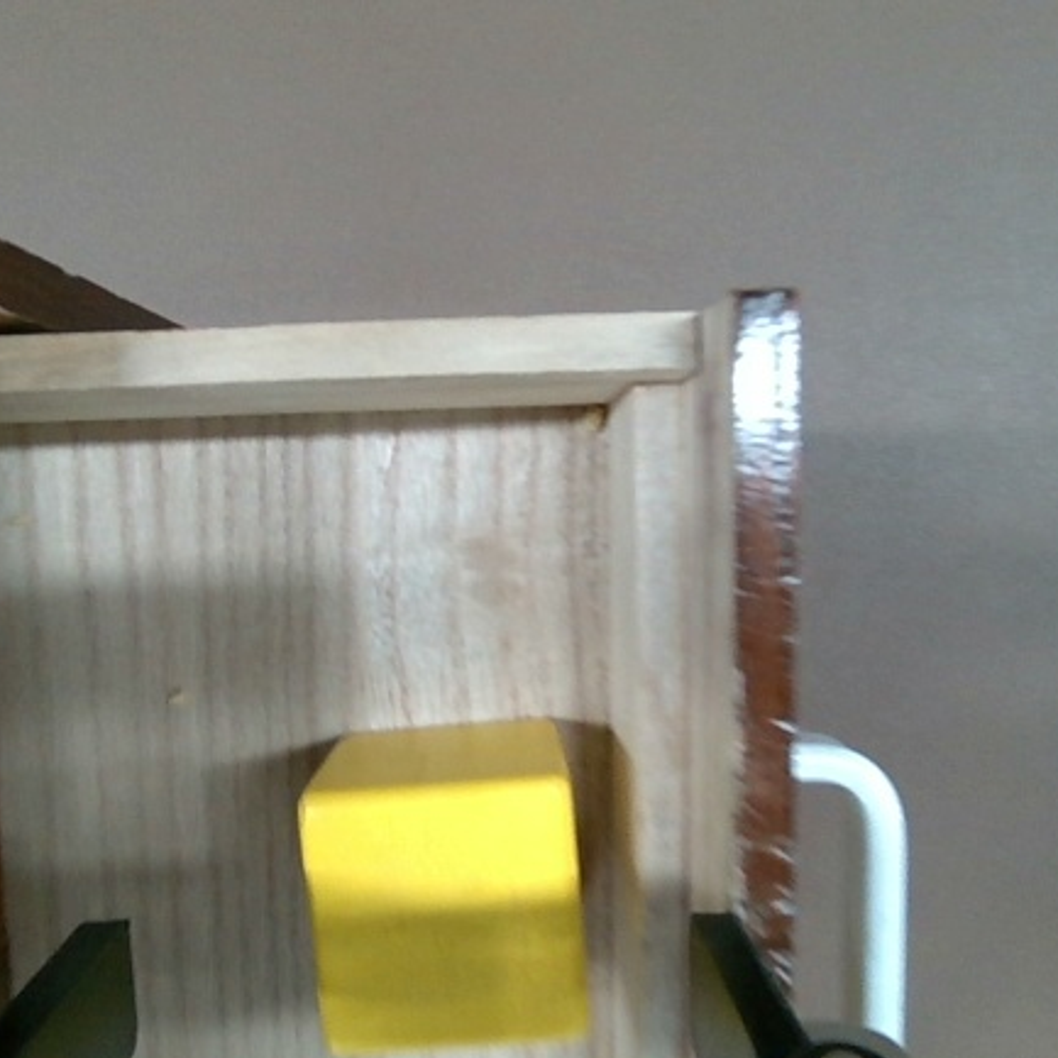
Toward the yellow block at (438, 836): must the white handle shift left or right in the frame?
Left
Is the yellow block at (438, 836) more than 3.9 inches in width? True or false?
False
